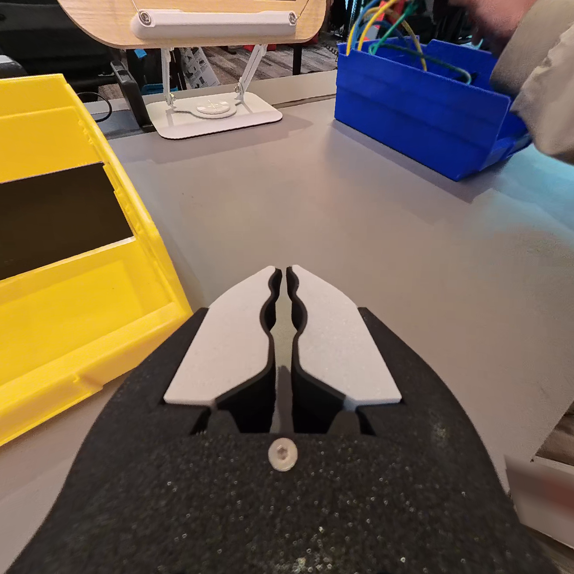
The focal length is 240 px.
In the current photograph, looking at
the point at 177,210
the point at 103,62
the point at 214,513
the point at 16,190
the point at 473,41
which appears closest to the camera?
the point at 214,513

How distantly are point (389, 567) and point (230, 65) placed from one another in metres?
4.192

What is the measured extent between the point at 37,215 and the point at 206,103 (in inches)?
15.67

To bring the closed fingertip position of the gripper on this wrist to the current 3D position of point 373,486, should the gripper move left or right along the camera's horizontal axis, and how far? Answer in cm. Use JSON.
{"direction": "right", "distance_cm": 1.8}

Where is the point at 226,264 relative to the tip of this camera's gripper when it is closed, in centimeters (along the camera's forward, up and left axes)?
(9.5, 1.2, 5.9)

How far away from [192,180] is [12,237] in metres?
0.190

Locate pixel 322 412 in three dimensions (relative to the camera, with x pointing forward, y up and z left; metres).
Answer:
(0.071, -0.037, -0.010)

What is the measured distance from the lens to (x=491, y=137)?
0.287 m

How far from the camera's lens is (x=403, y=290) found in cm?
22.8

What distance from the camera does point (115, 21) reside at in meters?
0.270

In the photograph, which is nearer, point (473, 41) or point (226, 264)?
point (226, 264)

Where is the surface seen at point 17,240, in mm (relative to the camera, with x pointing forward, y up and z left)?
(193, 37, 216)

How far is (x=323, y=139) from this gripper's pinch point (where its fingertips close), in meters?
0.367

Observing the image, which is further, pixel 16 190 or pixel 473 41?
pixel 473 41

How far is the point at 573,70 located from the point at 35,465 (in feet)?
1.855

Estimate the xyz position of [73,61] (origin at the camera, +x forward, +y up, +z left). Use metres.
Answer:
(1.195, 1.121, 1.062)

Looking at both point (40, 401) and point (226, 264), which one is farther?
point (226, 264)

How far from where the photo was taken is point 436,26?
222.2cm

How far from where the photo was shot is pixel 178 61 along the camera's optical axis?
172.5 centimetres

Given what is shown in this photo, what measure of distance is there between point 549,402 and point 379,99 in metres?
0.425

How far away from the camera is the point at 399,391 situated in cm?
6.5

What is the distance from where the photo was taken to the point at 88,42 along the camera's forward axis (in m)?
1.172

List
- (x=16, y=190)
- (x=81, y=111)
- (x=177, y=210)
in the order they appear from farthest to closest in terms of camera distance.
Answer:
(x=177, y=210)
(x=81, y=111)
(x=16, y=190)

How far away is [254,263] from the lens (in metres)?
0.240

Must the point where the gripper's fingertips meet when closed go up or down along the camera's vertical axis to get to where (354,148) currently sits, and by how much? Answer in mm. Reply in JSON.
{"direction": "up", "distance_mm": 219}

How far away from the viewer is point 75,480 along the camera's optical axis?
4.9 cm

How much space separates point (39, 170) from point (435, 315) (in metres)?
0.438
